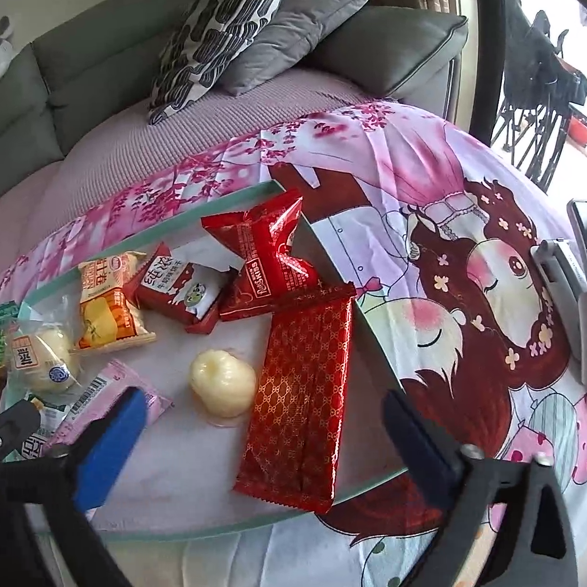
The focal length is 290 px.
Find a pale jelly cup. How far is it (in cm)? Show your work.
Pixel: (224, 383)
Opposite edges: (191, 387), (256, 387)
Size in pixels = 256 - 191 = 65 px
True size: about 3.6 cm
Distance = focal length * true size / size in pixels = 290 * 3.6 / 65 = 16.1 cm
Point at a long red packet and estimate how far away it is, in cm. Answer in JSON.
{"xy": [300, 397], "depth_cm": 14.3}
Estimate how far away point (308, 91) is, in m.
0.407
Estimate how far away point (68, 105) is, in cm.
61.7
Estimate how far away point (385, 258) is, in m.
0.203
